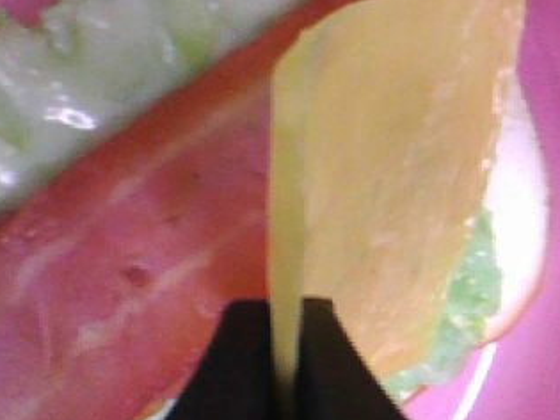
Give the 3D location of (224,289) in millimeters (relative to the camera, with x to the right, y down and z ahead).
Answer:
(-10, 14, 163)

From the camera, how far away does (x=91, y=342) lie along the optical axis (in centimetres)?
15.8

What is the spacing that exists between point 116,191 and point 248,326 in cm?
5.3

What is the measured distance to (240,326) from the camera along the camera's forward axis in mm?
109

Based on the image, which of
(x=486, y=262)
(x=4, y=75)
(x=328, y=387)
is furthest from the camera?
(x=486, y=262)

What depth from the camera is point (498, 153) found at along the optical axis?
0.18m

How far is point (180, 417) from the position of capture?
89 millimetres

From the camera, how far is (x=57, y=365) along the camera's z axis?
0.16m

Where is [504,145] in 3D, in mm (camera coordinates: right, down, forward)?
(46, -13, 179)

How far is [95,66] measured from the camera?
14.9cm

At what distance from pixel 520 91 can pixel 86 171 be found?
0.09m

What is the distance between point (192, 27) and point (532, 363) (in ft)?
0.38

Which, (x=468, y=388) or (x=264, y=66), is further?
(x=468, y=388)

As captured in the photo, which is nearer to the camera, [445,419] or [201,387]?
[201,387]

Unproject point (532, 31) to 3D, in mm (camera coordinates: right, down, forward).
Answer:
(52, -37, 178)

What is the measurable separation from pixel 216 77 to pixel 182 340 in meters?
0.05

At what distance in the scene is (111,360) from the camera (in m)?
0.16

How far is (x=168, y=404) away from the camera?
16.9 centimetres

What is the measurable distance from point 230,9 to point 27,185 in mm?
47

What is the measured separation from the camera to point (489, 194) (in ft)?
0.59

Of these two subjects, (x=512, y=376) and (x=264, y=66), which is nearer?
(x=264, y=66)

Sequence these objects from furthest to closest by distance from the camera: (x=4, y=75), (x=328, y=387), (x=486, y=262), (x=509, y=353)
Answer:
(x=509, y=353) → (x=486, y=262) → (x=4, y=75) → (x=328, y=387)
